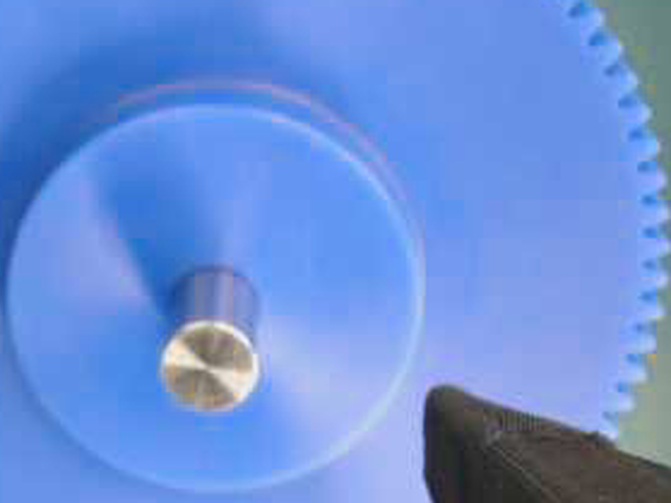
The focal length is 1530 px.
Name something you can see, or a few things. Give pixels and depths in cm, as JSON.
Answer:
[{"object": "metal shaft", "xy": [212, 362], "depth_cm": 15.7}, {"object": "large gear", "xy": [222, 220], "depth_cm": 16.4}]

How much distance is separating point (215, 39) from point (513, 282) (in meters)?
0.04

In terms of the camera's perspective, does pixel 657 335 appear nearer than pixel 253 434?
No

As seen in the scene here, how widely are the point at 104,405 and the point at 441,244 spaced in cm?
4.2

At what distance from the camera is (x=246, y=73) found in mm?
167

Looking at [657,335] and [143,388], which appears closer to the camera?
[143,388]

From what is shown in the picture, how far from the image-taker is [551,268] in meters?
0.18

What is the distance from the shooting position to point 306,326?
0.17m

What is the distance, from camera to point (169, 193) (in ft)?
0.53

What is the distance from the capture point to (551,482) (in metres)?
0.13

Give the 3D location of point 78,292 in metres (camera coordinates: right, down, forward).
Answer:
(-0.028, 0.004, 0.165)

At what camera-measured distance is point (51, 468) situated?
0.18m

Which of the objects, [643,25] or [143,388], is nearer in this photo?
[143,388]

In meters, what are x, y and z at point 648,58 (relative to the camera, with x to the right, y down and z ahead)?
(0.051, -0.032, 0.260)

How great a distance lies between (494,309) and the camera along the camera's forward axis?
17.8 centimetres

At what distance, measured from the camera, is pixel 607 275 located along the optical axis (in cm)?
17.8
